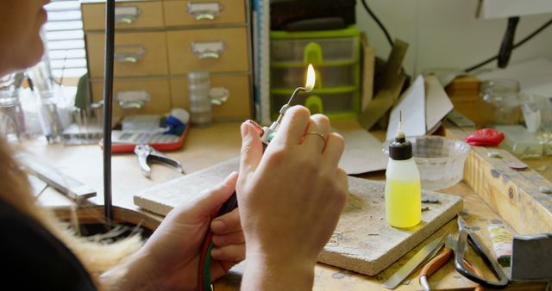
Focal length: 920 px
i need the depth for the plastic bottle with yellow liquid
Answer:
1.03 metres.
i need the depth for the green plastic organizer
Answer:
1.57 metres.
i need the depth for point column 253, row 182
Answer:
0.89 metres.
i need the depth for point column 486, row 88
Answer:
1.48 metres.
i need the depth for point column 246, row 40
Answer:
1.57 metres.
